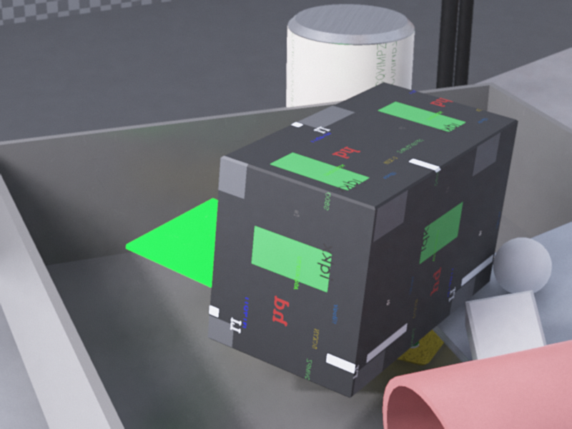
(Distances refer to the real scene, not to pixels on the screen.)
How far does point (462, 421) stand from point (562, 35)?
9.833 feet

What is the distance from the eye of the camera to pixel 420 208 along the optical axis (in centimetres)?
46.4

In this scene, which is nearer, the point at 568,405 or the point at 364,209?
the point at 568,405

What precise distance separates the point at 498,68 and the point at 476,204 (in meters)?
2.527

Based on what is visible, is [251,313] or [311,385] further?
[311,385]

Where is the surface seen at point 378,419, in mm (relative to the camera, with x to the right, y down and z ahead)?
(40, 89, 541)

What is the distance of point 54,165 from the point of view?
2.133 ft

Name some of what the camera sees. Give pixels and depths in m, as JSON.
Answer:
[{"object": "box", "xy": [357, 232], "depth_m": 0.437}]

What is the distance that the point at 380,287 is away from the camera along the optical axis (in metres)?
0.453

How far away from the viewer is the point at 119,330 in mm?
608

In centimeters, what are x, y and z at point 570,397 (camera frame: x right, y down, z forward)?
(8.8, 5.7, 38.5)

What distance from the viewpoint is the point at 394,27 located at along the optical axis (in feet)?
2.342

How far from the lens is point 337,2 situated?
138.61 inches

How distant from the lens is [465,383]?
38.8cm

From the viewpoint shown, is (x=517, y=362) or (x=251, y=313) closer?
(x=517, y=362)

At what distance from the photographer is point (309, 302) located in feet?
1.503

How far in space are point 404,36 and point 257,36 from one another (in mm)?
2525

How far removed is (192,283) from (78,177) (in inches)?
3.24
